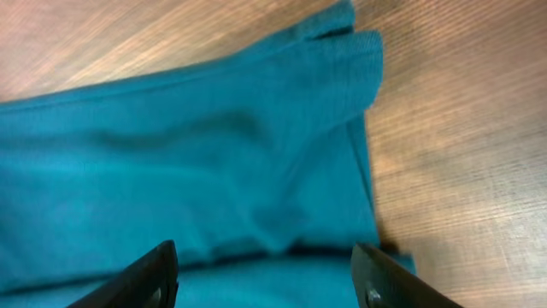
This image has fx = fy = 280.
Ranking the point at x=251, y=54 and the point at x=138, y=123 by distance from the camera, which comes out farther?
the point at x=138, y=123
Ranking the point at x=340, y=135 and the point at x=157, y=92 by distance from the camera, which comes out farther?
the point at x=157, y=92
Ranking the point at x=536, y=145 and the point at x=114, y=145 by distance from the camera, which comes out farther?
the point at x=114, y=145
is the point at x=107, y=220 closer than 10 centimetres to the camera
no
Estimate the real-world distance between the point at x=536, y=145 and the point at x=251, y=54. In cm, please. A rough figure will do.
16 centimetres
